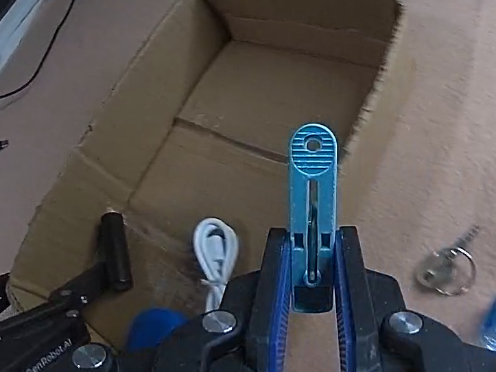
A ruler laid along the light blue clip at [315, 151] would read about 0.05 meters.
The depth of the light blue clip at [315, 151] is 0.11 meters.
